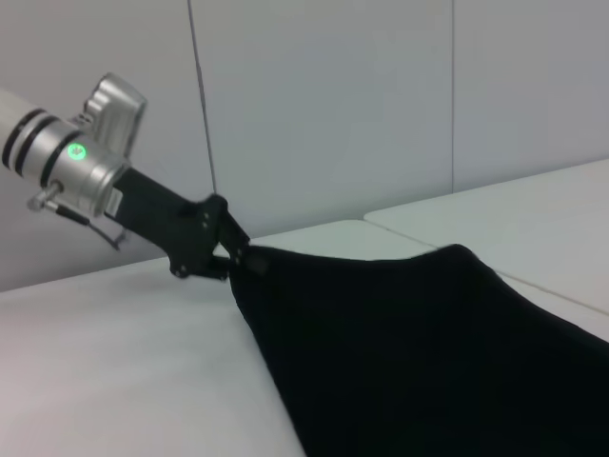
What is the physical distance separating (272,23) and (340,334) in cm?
45.6

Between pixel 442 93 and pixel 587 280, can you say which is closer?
pixel 587 280

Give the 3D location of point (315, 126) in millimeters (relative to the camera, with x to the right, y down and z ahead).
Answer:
(7, -147, 814)

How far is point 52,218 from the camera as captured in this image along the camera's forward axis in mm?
699

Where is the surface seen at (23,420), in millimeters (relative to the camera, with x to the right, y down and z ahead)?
(-200, 133, 406)

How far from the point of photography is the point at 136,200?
501 mm

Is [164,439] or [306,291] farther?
[306,291]

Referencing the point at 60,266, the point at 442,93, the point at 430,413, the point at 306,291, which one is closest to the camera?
the point at 430,413

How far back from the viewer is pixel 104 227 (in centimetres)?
72.6

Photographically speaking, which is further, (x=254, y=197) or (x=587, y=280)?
(x=254, y=197)

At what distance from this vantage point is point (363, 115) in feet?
2.762

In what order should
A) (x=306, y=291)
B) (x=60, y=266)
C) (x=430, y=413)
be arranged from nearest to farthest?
(x=430, y=413), (x=306, y=291), (x=60, y=266)

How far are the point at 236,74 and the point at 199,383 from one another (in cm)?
44.5

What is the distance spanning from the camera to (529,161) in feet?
3.275

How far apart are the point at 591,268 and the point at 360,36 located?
1.427 feet

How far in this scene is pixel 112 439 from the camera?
0.377 metres

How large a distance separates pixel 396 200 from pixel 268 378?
0.528 m

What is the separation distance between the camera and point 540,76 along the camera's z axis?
37.61 inches

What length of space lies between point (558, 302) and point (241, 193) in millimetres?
438

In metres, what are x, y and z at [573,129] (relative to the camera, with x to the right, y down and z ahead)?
(0.459, -0.174, 1.016)

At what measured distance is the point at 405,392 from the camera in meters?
0.389

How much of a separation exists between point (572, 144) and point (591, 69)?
5.08 inches

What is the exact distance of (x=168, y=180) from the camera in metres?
0.750
